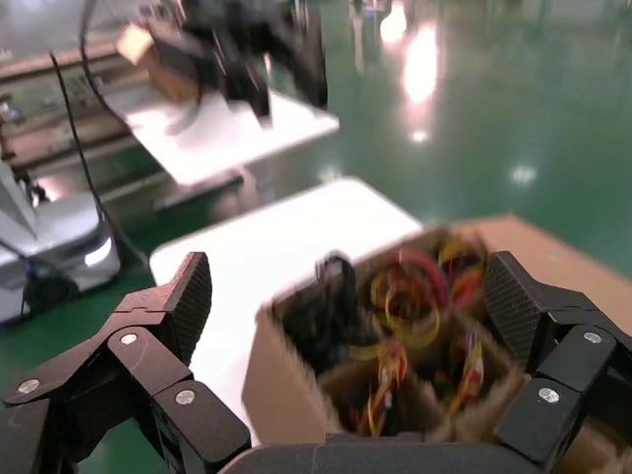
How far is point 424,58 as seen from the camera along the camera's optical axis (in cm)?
403.6

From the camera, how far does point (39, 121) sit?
2.366 metres

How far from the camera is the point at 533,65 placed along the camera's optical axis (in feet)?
11.783

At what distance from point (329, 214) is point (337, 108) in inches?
94.69

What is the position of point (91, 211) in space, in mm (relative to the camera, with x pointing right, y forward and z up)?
(-968, 1853, 108)

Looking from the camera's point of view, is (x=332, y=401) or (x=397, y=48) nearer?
(x=332, y=401)

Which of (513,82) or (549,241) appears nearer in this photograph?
(549,241)

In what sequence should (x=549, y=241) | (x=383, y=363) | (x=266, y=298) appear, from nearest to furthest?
(x=383, y=363) → (x=549, y=241) → (x=266, y=298)

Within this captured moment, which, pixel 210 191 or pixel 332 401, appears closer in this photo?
pixel 332 401

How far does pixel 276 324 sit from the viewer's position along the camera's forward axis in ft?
1.459

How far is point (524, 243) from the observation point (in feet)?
1.817

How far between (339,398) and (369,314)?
113 mm

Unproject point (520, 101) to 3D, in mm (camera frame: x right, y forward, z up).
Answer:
(1449, 3026, 960)

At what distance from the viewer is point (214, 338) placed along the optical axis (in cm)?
76.0

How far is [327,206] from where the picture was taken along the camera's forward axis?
1080 millimetres

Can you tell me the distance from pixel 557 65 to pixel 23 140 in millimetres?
3848

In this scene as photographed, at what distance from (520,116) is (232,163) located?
2285 mm

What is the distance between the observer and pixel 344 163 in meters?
2.565

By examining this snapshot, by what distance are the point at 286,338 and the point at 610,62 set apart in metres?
4.172

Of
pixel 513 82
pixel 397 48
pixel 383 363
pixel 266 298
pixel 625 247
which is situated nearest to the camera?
pixel 383 363

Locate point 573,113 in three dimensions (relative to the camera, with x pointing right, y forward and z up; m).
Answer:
(1.691, 2.804, 0.815)

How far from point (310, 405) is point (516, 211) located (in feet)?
6.283

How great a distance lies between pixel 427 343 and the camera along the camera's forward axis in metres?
0.436
